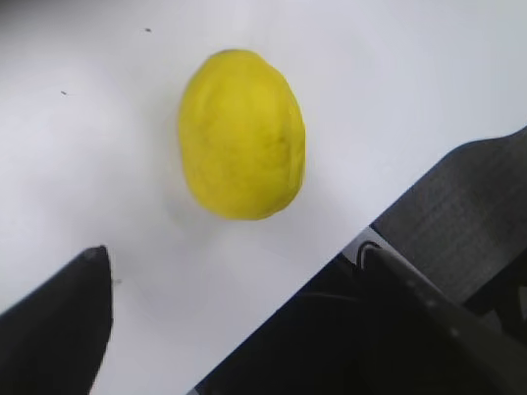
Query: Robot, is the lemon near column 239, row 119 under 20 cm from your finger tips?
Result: Yes
